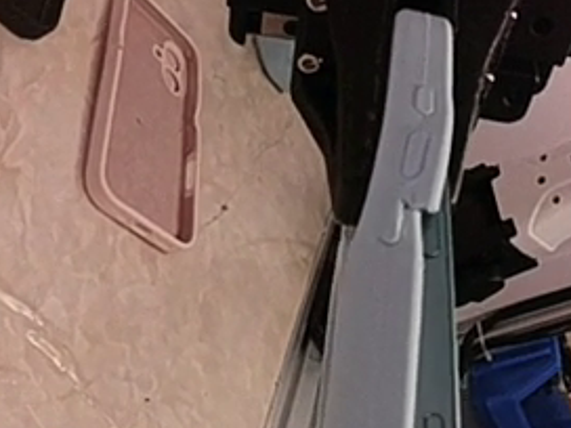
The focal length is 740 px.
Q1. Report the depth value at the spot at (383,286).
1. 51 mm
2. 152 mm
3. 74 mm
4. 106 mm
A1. 4. 106 mm

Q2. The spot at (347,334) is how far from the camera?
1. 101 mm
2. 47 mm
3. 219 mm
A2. 1. 101 mm

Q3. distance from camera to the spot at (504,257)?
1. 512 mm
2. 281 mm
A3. 1. 512 mm

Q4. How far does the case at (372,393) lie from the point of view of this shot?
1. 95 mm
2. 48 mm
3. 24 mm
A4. 1. 95 mm

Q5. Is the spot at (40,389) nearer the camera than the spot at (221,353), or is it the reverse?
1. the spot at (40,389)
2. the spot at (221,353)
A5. 1. the spot at (40,389)

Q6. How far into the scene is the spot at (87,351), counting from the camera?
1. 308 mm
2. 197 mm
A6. 1. 308 mm

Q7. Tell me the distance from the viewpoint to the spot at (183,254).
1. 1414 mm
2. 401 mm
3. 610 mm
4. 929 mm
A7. 2. 401 mm

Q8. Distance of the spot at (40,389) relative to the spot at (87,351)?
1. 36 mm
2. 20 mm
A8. 1. 36 mm

